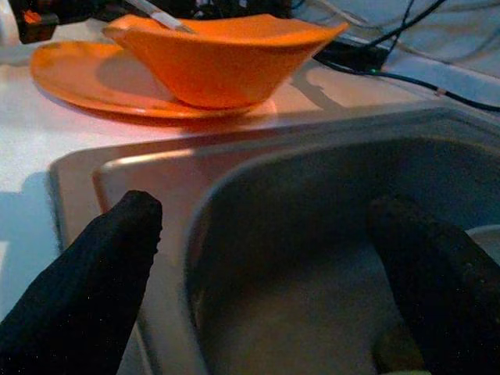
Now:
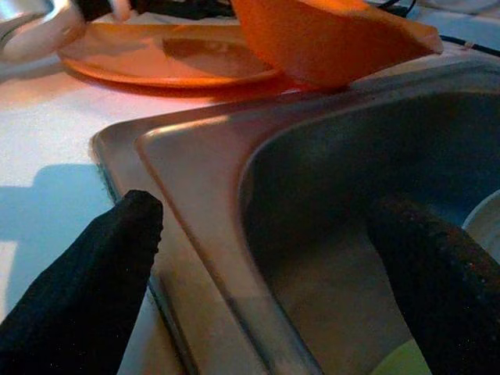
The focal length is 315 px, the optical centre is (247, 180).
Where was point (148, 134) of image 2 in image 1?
[107, 165]
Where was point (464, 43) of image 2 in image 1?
[437, 89]
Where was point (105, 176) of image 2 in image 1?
[55, 207]
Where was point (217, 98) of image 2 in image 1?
[188, 129]
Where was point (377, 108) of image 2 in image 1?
[348, 148]
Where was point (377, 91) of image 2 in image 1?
[349, 132]
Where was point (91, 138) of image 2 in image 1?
[48, 164]
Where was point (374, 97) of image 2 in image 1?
[345, 137]
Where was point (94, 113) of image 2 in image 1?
[58, 137]
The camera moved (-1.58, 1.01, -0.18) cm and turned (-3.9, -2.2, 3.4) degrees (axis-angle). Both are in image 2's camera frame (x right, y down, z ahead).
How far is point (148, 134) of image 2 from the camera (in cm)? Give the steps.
In image 1: (107, 165)
Lens distortion: small
Corrected for the turn = (107, 165) rotated by (3.9, 2.2, -3.4) degrees = (119, 152)
Shift in x = 119 − 148 = -29 px
Pixels from centre = 119 − 247 = -128 px
Depth = (focal length × move right − pixels from centre × move ahead) / shift = (315 × (-1.58) − (-128) × (-0.18)) / (-29) = (-497.7 − 23.04) / (-29) = -520.74 / (-29) = 18.0 cm
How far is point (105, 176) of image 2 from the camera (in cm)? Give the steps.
In image 1: (55, 207)
Lens distortion: small
Corrected for the turn = (55, 207) rotated by (3.9, 2.2, -3.4) degrees = (73, 196)
Shift in x = 73 − 105 = -32 px
Pixels from centre = 73 − 247 = -174 px
Depth = (focal length × move right − pixels from centre × move ahead) / shift = (315 × (-1.58) − (-174) × (-0.18)) / (-32) = (-497.7 − 31.32) / (-32) = -529.02 / (-32) = 16.5 cm
